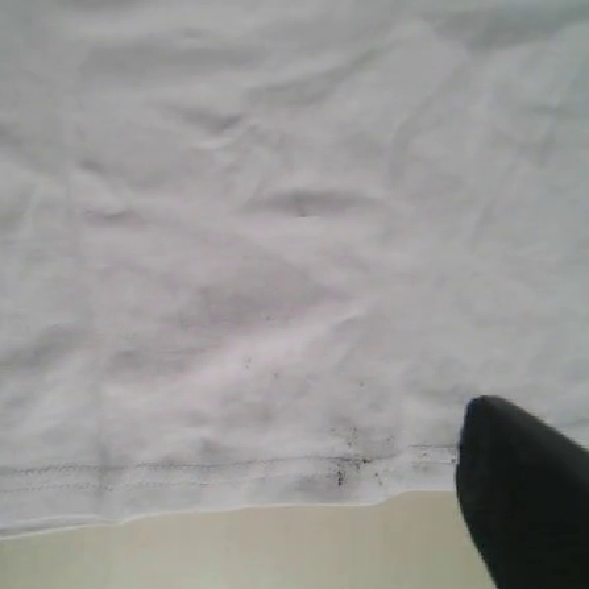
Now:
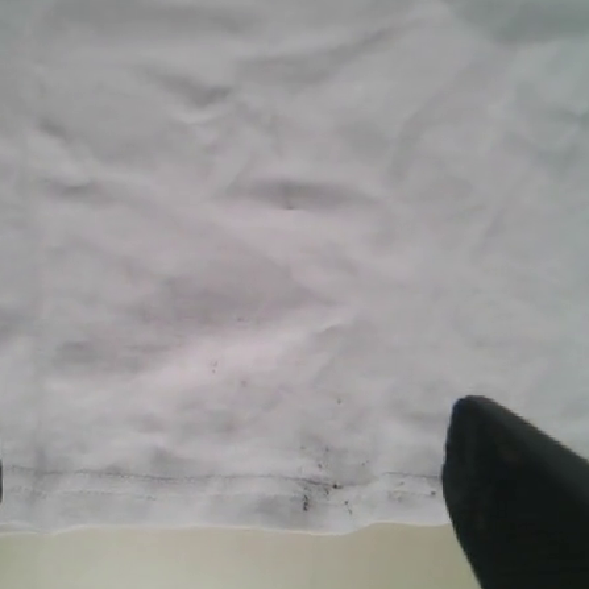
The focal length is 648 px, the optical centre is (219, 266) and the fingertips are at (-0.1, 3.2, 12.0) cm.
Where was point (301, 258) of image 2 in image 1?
[316, 260]
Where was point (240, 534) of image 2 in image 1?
[283, 511]
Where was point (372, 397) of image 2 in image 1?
[390, 378]
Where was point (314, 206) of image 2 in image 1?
[324, 212]
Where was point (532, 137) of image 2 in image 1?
[514, 133]
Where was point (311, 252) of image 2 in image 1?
[325, 253]
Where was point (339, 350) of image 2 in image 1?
[357, 339]
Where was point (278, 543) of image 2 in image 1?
[319, 517]
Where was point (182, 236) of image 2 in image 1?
[211, 249]
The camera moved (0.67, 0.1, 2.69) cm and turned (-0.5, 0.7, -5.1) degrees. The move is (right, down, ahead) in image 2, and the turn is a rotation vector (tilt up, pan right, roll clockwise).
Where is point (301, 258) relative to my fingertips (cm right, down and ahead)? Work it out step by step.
Match in image 1: (316, 260)
Lens distortion: small
Without the rotation = (316, 260) rotated by (0.5, -0.7, 5.1) degrees = (308, 263)
Disparity in x = 308 - 301 = 7 px, too small to triangulate
Depth ≈ 21.4 cm
Right of the camera = (x - centre x) * depth / focal length = (301 - 219) * 21.4 / 648 = 2.7 cm
Down from the camera = (y - centre y) * depth / focal length = (258 - 266) * 21.4 / 648 = -0.3 cm
From the fingertips = (right, down, depth) - fingertips = (2.7, -0.3, 21.4) - (-0.1, 3.2, 12.0) = (2.8, -3.5, 9.4) cm
Is that point where the fingertips would close? no
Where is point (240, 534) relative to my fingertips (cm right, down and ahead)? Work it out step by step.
Match in image 1: (283, 511)
Lens distortion: small
Without the rotation = (283, 511) rotated by (0.5, -0.7, 5.1) degrees = (253, 509)
Disparity in y = 509 - 534 = -25 px
Pixels from centre = 509 - 266 = 243 px
Depth = (focal length * move down - pixels from centre * move ahead) / disparity = (648 * 0.1 - 243 * 2.69) / (-25) = (64.8 - 653.67) / (-25) = -588.87 / (-25) = 23.6 cm
Right of the camera = (x - centre x) * depth / focal length = (240 - 219) * 23.6 / 648 = 0.8 cm
Down from the camera = (y - centre y) * depth / focal length = (534 - 266) * 23.6 / 648 = 9.8 cm
From the fingertips = (right, down, depth) - fingertips = (0.8, 9.8, 23.6) - (-0.1, 3.2, 12.0) = (0.9, 6.6, 11.6) cm
Is that point where the fingertips would close? no
